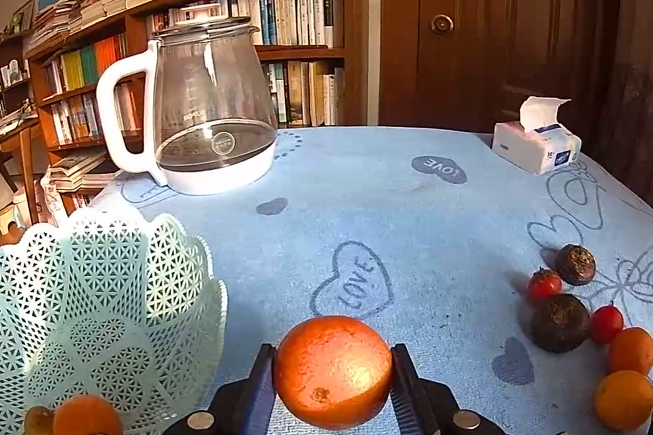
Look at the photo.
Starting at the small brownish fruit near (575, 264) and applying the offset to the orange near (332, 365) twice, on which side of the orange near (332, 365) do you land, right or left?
Left.
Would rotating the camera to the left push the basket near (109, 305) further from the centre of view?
No.
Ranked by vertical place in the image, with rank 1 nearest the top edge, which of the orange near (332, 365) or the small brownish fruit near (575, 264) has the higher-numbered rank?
The orange.
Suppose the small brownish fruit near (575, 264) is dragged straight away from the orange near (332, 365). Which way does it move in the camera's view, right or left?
Right.
